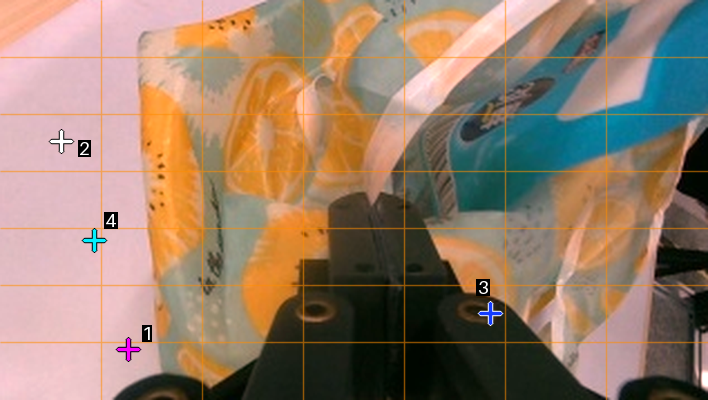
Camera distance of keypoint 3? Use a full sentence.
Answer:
Looking through the camera, keypoint 3 is about 73 millimetres away.
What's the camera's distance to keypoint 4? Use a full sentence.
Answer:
The estimated depth of keypoint 4 from the camera is 270 millimetres.
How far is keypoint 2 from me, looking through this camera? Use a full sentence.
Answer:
The camera's distance to keypoint 2 comes out to 288 millimetres.
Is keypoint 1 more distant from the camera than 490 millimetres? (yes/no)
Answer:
No.
